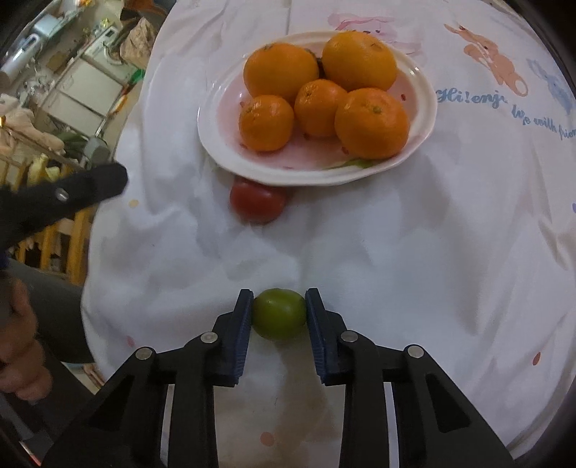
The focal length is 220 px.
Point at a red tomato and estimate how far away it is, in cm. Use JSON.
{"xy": [257, 201], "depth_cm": 13.9}
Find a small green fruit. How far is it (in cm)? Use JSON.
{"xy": [279, 313], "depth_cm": 11.0}
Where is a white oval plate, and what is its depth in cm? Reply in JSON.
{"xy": [421, 90], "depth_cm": 11.7}
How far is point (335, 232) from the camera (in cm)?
13.4
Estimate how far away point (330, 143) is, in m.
0.151
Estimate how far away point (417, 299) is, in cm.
10.5
